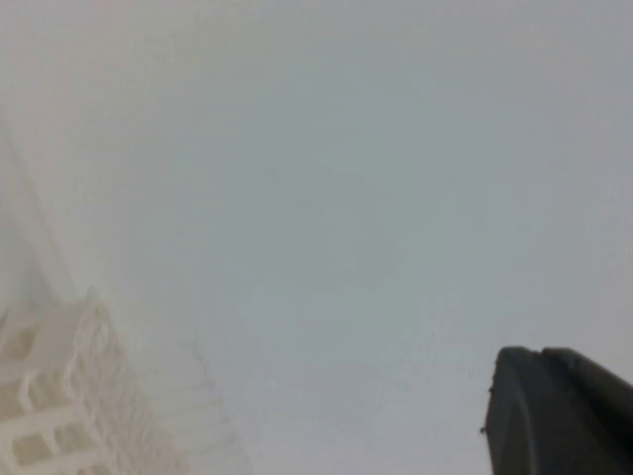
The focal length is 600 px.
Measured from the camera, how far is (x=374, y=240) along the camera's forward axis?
1.573 ft

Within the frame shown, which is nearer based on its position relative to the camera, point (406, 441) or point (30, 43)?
point (30, 43)

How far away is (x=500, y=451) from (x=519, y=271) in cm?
41.7

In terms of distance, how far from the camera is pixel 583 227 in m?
0.492

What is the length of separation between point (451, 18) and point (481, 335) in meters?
0.264

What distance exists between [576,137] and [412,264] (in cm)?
15.7

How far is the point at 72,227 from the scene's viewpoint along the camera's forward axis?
0.452m

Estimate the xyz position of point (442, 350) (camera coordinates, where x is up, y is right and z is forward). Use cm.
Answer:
(-9.4, 10.8, 52.7)

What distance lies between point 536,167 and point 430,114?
9.7cm

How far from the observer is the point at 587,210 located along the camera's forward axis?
19.14 inches

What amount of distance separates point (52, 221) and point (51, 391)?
0.143 m

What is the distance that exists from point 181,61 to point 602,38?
0.968 feet

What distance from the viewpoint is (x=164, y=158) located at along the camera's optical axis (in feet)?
1.427

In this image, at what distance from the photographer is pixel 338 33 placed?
412 mm

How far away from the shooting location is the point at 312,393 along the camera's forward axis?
1.731 ft

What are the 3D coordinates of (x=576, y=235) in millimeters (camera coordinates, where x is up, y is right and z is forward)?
(7, 210, 495)

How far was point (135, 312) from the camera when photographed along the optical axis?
0.485m

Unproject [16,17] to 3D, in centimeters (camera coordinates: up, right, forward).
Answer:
(14.5, -19.4, 38.9)

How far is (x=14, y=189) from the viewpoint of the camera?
43.5 centimetres
